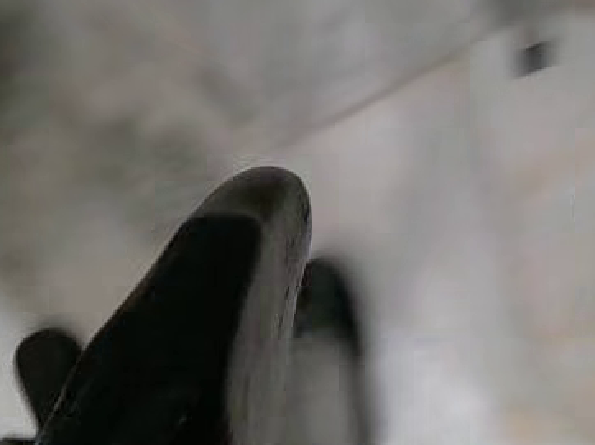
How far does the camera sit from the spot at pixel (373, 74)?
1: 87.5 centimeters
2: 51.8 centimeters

2

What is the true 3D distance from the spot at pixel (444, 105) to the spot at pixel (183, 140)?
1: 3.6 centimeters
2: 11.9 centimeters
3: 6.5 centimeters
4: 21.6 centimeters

4

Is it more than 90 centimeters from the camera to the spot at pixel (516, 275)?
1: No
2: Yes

1

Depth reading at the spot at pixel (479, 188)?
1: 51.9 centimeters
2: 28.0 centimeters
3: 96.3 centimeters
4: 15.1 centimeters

1

